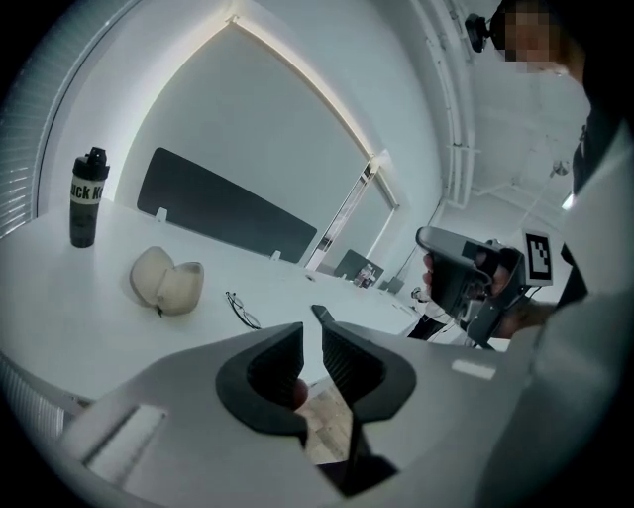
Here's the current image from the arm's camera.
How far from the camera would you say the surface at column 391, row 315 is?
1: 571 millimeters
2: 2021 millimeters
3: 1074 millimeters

3: 1074 millimeters

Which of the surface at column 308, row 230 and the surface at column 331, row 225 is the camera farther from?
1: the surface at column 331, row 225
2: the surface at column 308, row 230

1: the surface at column 331, row 225

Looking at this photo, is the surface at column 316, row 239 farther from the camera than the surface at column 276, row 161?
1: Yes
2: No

1: Yes

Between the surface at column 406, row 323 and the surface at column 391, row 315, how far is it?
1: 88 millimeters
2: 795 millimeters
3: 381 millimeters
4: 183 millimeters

4: 183 millimeters

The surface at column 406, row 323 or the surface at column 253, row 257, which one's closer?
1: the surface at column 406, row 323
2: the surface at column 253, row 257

2: the surface at column 253, row 257

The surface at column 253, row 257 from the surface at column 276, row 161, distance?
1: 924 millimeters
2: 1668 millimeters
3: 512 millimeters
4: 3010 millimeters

3: 512 millimeters

